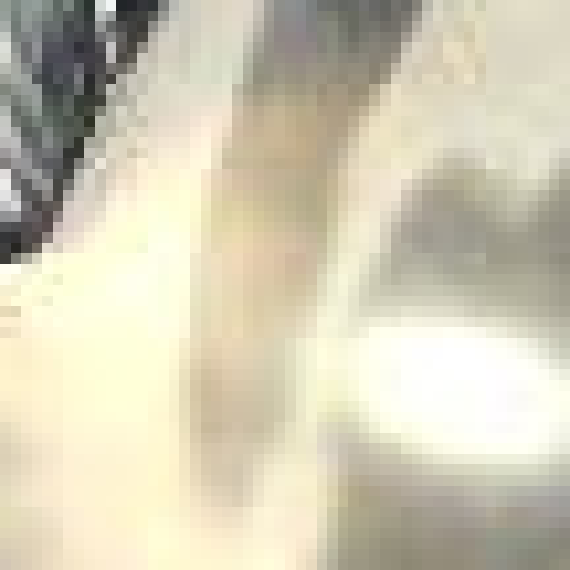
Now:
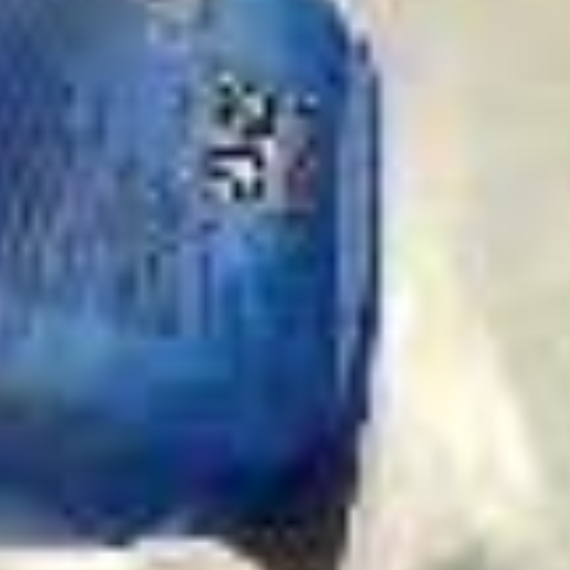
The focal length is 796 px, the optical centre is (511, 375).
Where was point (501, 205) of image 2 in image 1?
out of view
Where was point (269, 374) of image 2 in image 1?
out of view
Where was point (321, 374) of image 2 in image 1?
out of view
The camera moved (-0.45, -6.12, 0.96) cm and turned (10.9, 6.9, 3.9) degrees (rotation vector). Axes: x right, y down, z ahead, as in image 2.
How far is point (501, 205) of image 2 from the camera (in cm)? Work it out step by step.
Same point in image 1: out of view, so can't triangulate
Estimated depth ≈ 11.1 cm
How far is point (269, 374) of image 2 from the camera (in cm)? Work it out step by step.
Same point in image 1: out of view, so can't triangulate
Estimated depth ≈ 10.5 cm
